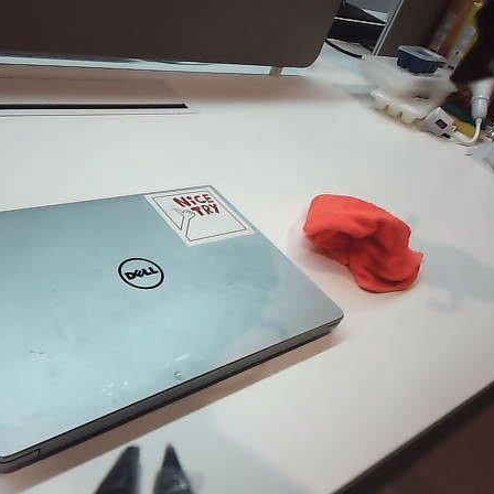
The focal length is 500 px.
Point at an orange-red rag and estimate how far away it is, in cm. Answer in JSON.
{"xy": [364, 238], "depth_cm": 55.3}
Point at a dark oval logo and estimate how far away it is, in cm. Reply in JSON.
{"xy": [141, 272], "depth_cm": 44.2}
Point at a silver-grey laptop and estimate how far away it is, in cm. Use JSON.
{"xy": [115, 332], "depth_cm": 38.3}
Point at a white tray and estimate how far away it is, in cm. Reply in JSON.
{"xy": [406, 93], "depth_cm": 102.2}
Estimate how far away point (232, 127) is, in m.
0.793
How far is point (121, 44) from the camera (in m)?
0.818
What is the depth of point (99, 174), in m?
0.583
